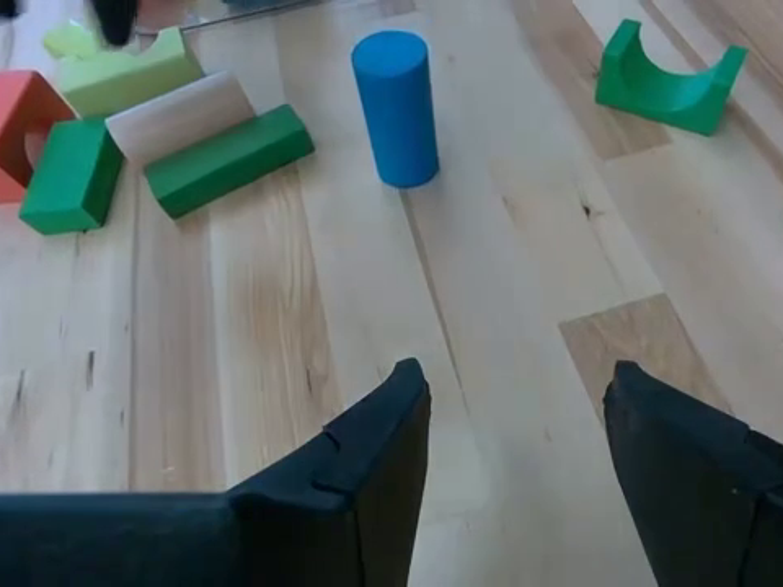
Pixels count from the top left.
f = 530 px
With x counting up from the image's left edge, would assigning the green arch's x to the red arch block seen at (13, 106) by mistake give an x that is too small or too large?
too large
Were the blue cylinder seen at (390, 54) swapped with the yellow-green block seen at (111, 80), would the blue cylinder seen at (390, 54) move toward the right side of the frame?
no
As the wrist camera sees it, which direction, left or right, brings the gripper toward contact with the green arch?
right
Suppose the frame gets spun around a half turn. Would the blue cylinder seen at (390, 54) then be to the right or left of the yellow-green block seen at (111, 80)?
left
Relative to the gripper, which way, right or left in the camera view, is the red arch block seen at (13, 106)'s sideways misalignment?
left
